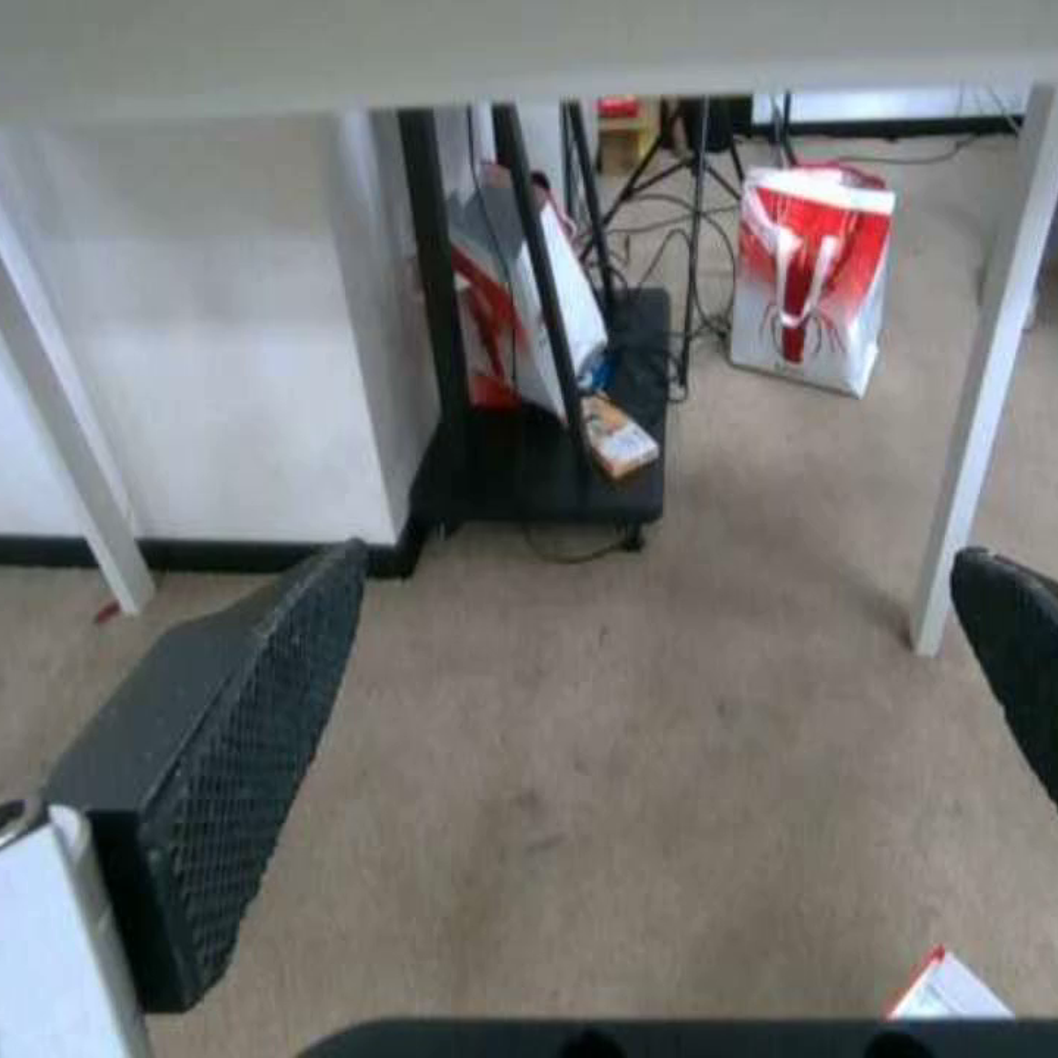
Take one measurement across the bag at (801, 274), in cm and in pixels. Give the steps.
Real size ≈ 28.5 cm
Opposite edges: (738, 268), (885, 284)
Size in pixels = sqrt((885 - 738)^2 + (284 - 268)^2) = 148 px
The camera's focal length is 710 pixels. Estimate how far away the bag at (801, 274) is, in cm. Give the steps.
Distance = focal length * real size / size in pixels = 710 * 28.5 / 148 = 136.7 cm
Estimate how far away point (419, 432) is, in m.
1.214
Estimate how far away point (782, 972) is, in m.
0.724
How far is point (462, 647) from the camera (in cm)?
103.7
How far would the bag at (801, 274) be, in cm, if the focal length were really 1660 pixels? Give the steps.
Distance = focal length * real size / size in pixels = 1660 * 28.5 / 148 = 319.7 cm
